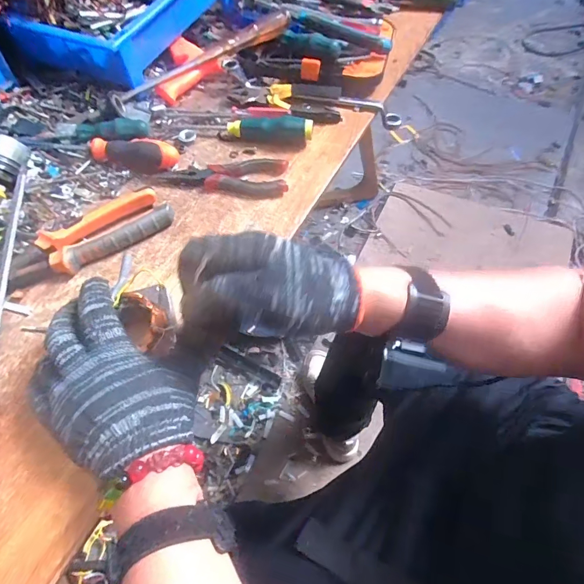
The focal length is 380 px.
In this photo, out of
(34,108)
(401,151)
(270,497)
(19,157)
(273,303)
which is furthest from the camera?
(401,151)

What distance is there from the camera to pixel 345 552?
38.7 cm

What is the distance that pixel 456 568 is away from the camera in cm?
33.6

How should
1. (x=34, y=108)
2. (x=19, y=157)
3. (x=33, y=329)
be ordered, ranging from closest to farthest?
(x=33, y=329) < (x=19, y=157) < (x=34, y=108)

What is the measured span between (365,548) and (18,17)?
0.760 m

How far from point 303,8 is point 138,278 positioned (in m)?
0.518

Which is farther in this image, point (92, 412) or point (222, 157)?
point (222, 157)

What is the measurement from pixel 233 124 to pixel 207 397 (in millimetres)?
769

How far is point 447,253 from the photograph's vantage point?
130.7cm

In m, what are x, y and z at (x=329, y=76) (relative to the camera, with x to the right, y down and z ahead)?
(0.052, -0.307, 0.548)

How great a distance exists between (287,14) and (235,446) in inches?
36.27

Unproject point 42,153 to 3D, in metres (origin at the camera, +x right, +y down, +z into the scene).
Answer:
(-0.311, -0.173, 0.468)

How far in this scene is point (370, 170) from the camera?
1481mm

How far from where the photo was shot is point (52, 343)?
0.919 ft

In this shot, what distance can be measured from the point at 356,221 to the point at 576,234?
29.56 inches

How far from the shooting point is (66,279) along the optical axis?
1.266ft

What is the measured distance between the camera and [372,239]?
132.1 centimetres

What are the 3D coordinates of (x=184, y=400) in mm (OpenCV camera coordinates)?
(-82, 83, 289)

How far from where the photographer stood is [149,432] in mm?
263

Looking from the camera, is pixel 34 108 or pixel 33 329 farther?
pixel 34 108

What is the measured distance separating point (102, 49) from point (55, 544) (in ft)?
1.739

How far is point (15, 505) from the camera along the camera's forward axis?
283 millimetres

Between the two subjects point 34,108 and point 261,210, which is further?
point 34,108
